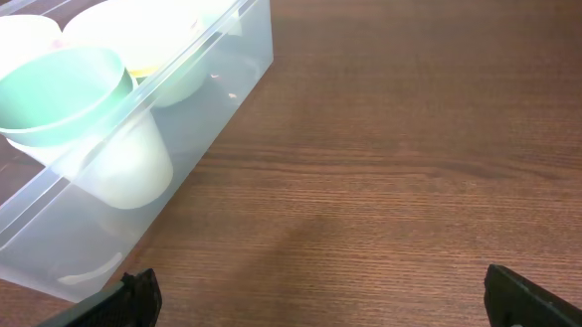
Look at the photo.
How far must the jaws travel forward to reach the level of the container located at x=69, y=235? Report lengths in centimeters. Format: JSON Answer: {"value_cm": 7.4}
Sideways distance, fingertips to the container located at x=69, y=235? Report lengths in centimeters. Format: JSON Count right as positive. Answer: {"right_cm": -13.7}
